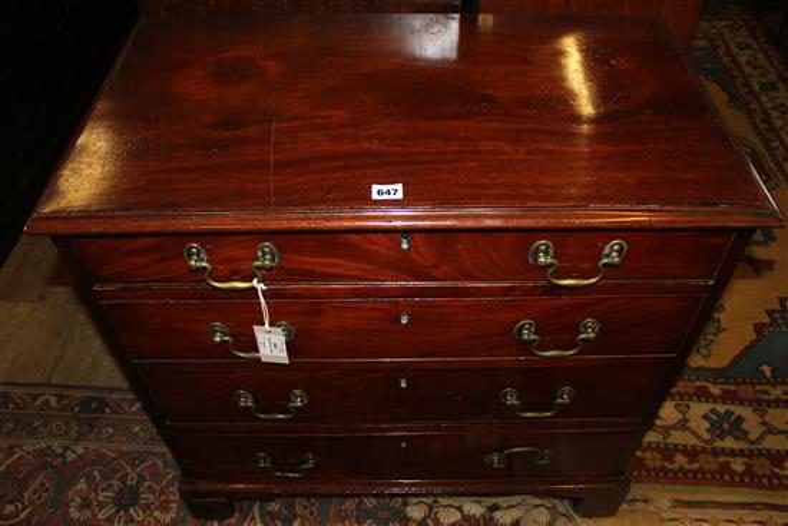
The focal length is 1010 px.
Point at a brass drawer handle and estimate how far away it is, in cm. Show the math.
Location: (552, 264)
Opposite edges: (530, 263), (622, 260)
Span in the image = √((622 − 530)² + (263 − 260)²) = 92 px
Actual span ≈ 10.4 cm
Depth = focal length × actual span ÷ span in the image = 1010 × 10.4 ÷ 92 = 114.2 cm
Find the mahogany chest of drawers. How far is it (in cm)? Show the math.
Location: (401, 245)
Opposite edges: (29, 228), (774, 222)
Span in the image = √((774 − 29)² + (228 − 222)²) = 745 px
Actual span ≈ 90.8 cm
Depth = focal length × actual span ÷ span in the image = 1010 × 90.8 ÷ 745 = 123.1 cm
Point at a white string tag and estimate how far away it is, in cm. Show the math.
Location: (268, 334)
Opposite edges: (255, 278), (277, 363)
Span in the image = √((277 − 255)² + (363 − 278)²) = 88 px
Actual span ≈ 10.8 cm
Depth = focal length × actual span ÷ span in the image = 1010 × 10.8 ÷ 88 = 124.0 cm
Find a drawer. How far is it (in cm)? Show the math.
Location: (409, 255)
Opposite edges: (82, 255), (724, 250)
Span in the image = √((724 − 82)² + (255 − 250)²) = 642 px
Actual span ≈ 73.9 cm
Depth = focal length × actual span ÷ span in the image = 1010 × 73.9 ÷ 642 = 116.3 cm
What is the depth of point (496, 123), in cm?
120.2
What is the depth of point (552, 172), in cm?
114.0
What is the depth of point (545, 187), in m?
1.124
